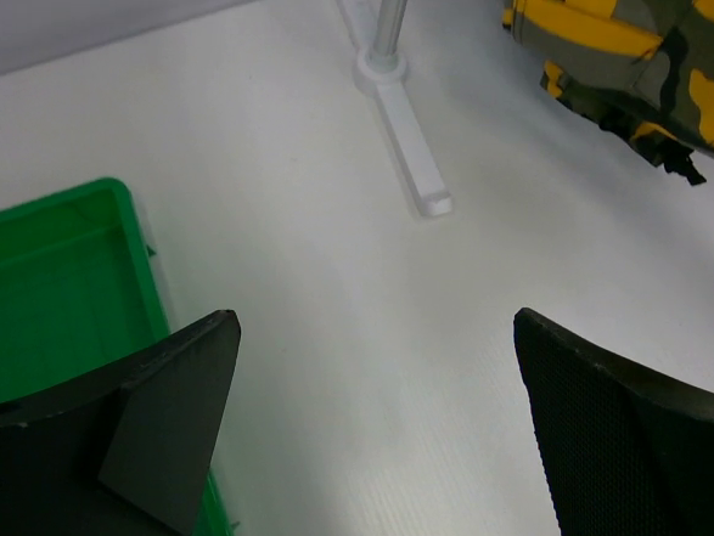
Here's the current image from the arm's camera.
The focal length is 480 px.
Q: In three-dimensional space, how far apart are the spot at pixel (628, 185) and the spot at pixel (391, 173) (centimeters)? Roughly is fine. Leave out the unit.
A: 26
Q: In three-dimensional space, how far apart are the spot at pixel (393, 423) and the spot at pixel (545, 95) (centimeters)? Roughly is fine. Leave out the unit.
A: 40
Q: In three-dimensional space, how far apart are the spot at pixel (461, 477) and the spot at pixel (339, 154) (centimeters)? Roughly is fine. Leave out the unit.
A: 33
